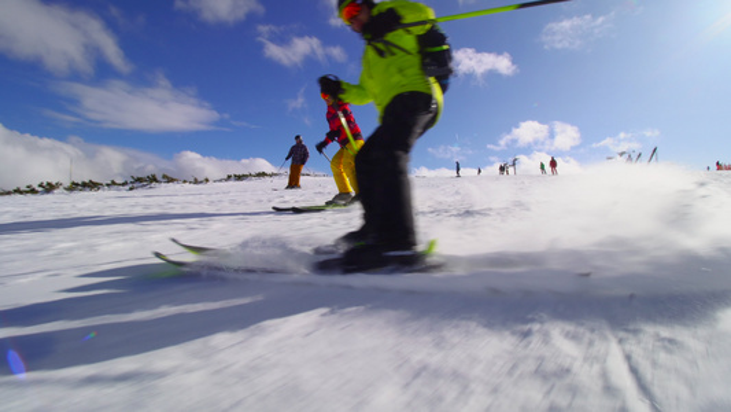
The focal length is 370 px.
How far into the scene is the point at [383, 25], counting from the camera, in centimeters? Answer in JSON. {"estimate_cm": 227.7}
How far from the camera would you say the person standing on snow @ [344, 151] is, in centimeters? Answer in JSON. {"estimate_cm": 491.0}
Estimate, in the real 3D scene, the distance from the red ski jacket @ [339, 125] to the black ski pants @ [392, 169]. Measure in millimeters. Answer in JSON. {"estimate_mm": 3072}
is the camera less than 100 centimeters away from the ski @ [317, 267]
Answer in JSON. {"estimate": false}
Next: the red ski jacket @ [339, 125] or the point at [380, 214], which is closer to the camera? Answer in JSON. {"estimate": "point at [380, 214]"}
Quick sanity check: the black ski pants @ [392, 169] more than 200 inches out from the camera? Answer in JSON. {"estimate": false}
